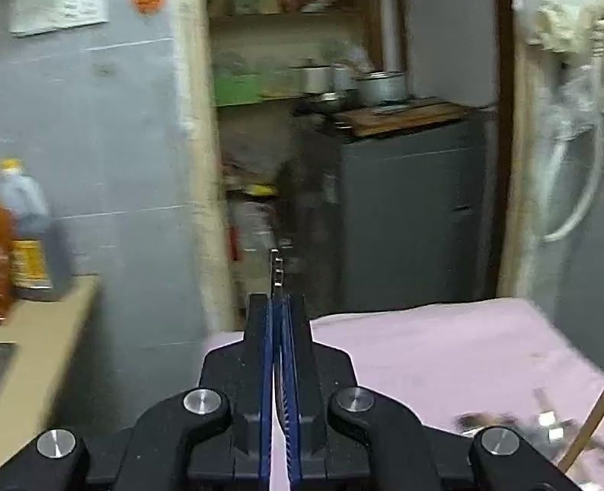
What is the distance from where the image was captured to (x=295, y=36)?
78.53 inches

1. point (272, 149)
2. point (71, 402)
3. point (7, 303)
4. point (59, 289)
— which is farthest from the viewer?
point (272, 149)

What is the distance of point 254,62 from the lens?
2001 mm

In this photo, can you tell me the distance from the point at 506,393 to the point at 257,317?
51.8 centimetres

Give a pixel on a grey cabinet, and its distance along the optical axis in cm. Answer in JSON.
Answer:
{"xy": [404, 206], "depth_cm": 131.9}

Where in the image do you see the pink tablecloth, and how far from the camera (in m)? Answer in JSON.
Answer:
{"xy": [434, 344], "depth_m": 0.622}

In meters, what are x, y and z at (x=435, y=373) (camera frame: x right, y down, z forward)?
(0.171, 0.167, 0.571)

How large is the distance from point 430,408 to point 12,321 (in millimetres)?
659

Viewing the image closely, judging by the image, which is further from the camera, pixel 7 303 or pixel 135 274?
pixel 135 274

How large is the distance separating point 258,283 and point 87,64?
127.7 centimetres

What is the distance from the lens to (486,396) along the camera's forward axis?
1.721ft

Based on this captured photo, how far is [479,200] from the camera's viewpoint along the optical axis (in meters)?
1.391

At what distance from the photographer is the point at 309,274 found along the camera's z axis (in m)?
1.744

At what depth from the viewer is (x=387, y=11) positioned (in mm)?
1849

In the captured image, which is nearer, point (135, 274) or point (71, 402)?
point (135, 274)

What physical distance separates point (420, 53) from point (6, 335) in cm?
170.4

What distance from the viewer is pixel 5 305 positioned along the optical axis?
2.230 feet

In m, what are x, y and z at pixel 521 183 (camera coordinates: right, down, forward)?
(0.503, -0.129, 0.984)

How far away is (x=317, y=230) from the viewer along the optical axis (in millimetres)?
1546
